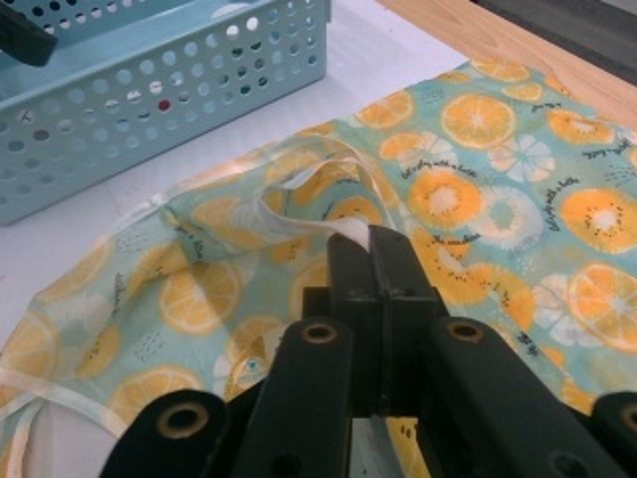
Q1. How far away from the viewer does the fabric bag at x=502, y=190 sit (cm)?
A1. 27.4 cm

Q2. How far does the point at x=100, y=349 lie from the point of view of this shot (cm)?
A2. 22.6 cm

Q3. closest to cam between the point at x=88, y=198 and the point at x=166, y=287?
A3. the point at x=166, y=287

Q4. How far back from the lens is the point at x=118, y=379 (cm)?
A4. 22.3 cm

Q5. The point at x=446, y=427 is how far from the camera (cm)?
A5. 6.7 cm

